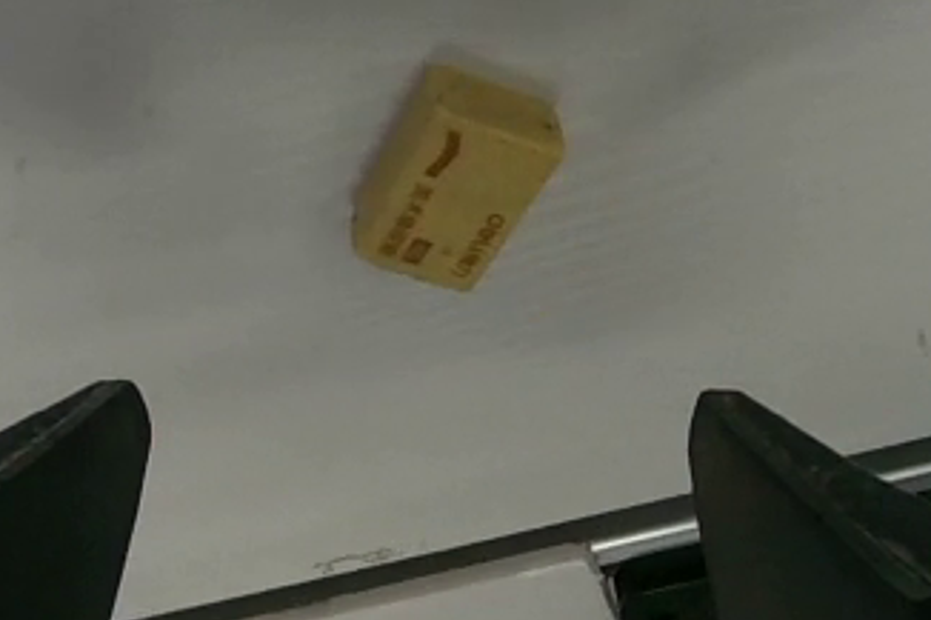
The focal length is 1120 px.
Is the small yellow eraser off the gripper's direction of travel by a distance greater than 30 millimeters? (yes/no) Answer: no
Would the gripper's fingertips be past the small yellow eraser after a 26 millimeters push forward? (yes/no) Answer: no
